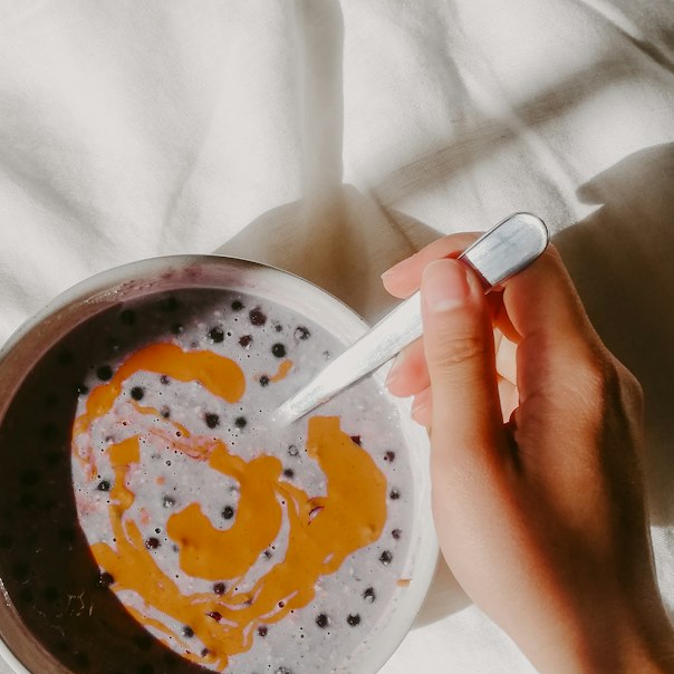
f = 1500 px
the smoothie bowl seen at (191, 506) z distance from camera: 18 in
the metal spoon z distance from camera: 17 in
depth to the point at (483, 650): 19 in
